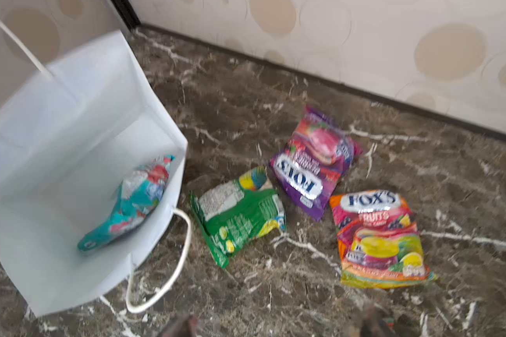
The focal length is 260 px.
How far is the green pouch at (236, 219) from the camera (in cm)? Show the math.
Actual size ≈ 13.2 cm
Edges: (203, 234), (280, 200)
Size in the image = √((280 - 203)² + (234 - 200)²) = 84 px
Distance from the camera = focal length × actual size / size in the image = 260 × 13.2 / 84 = 40.9 cm
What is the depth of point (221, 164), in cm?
50.5
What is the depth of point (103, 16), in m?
0.679
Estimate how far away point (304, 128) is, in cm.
46.2
